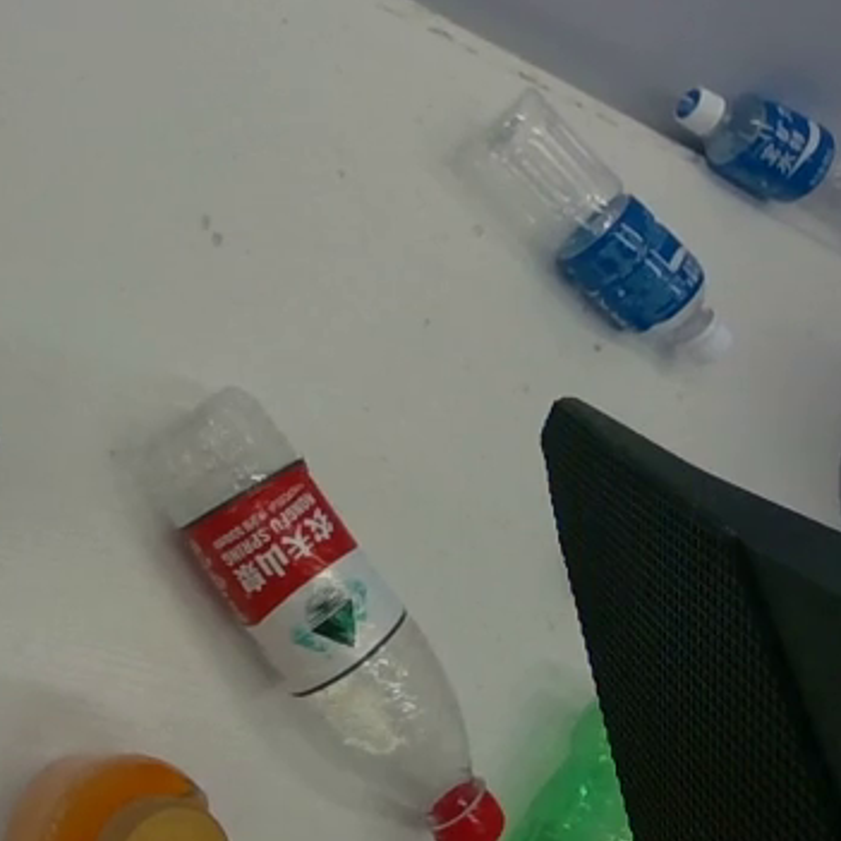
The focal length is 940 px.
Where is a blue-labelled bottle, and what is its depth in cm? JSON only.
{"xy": [569, 204], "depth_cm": 57.8}
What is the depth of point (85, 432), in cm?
43.6
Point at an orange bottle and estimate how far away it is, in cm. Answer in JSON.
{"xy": [94, 813], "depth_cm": 30.7}
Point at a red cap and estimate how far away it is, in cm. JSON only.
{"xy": [468, 815], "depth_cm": 40.1}
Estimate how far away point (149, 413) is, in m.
0.45
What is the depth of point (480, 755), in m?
0.46
